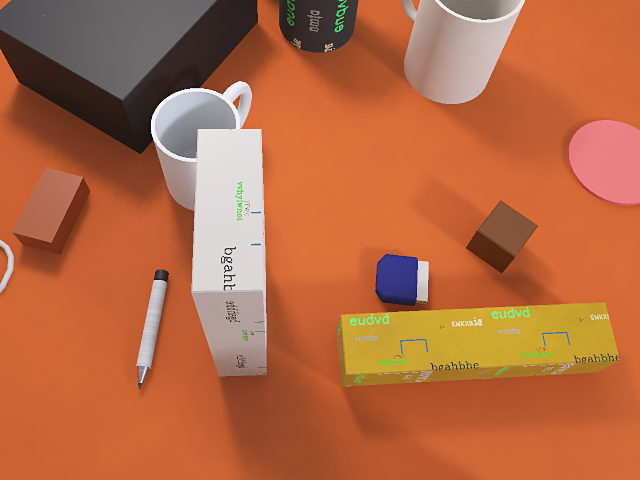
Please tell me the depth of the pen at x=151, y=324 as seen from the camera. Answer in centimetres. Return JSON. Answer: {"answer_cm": 50.3}
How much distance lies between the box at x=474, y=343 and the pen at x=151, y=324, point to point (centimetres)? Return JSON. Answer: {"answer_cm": 24.3}
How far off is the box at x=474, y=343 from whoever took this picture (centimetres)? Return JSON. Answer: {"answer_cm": 48.4}
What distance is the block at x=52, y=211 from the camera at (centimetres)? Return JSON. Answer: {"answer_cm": 52.3}
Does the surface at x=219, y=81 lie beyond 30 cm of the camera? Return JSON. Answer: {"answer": true}
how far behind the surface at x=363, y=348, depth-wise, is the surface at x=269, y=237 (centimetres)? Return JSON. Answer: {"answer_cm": 7.4}
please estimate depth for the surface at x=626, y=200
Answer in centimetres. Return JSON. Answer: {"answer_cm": 58.4}
